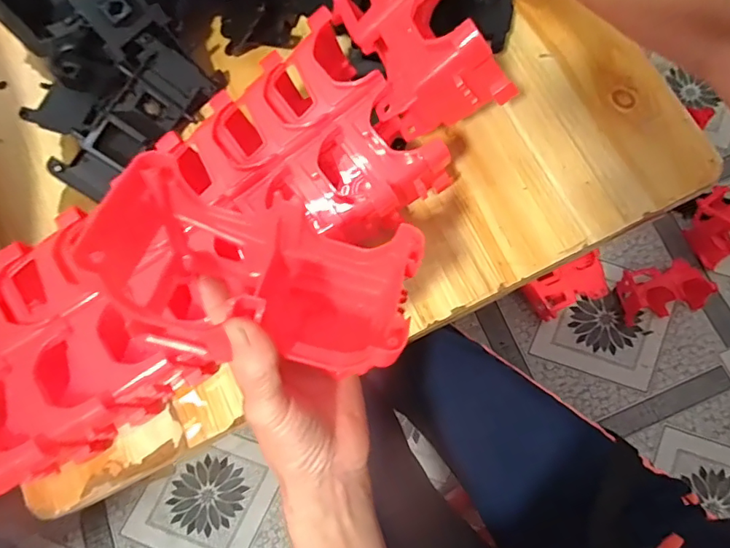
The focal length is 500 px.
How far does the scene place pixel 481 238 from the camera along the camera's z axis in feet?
1.414

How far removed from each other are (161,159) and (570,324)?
0.841 m

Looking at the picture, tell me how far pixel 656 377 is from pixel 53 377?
0.918m

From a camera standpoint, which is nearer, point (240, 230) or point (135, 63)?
point (240, 230)

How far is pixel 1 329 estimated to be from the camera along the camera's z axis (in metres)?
0.374

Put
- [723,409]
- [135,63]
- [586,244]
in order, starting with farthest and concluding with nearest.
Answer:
[723,409] > [135,63] > [586,244]

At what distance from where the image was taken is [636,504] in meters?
0.417

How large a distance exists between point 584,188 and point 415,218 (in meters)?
0.153

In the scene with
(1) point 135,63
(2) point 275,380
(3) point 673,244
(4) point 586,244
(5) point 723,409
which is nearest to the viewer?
(2) point 275,380

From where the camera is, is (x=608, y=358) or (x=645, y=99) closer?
(x=645, y=99)

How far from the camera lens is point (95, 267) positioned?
9.13 inches

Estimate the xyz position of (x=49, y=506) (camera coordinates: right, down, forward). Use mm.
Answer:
(-248, 185, 408)

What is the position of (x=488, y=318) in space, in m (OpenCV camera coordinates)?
(0.240, 0.087, 0.947)

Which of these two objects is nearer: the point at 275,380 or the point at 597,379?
the point at 275,380

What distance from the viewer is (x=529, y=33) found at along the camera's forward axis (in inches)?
19.14

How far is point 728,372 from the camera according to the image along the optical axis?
86.9cm

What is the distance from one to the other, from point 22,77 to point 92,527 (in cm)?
75.4

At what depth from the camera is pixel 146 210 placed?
273mm

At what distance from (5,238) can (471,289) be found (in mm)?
426

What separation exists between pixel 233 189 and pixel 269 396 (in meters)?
0.188

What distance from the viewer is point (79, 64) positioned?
46.5 centimetres

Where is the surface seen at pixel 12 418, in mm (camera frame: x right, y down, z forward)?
(-245, 102, 365)

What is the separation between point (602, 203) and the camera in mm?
429
